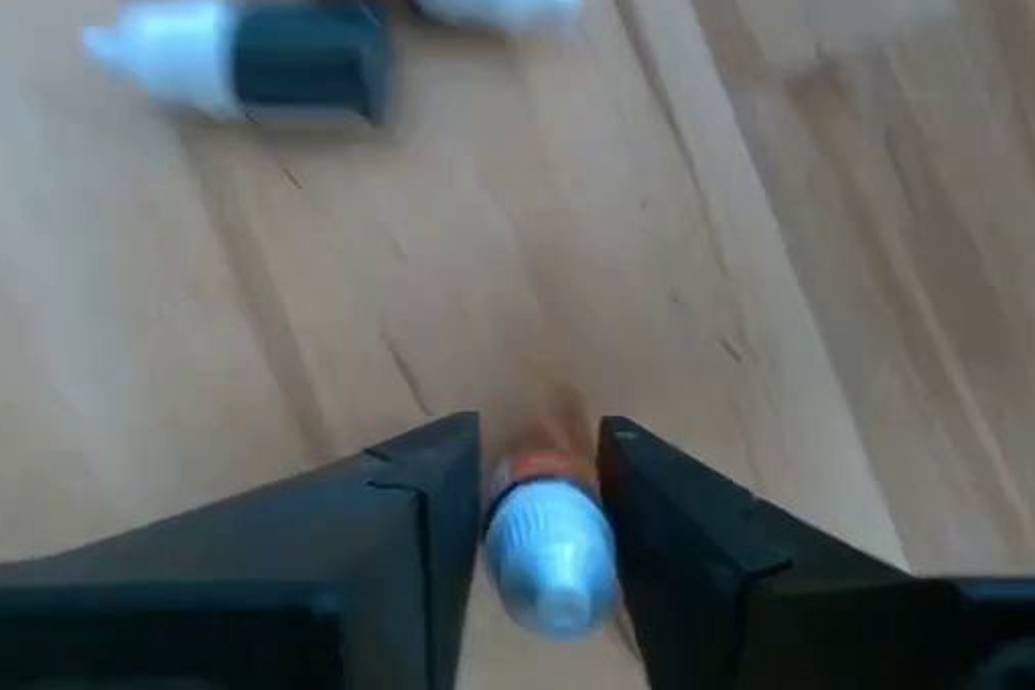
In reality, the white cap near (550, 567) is 0.016 m wide.
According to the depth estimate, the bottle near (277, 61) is 0.096 m from the camera.
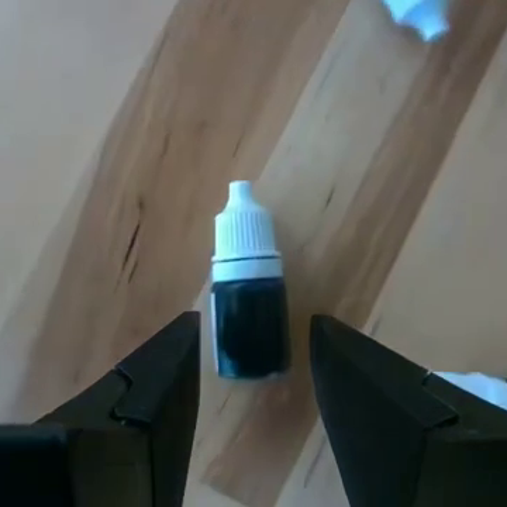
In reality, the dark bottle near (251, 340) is 0.017 m wide.
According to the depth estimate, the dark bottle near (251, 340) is 0.113 m from the camera.
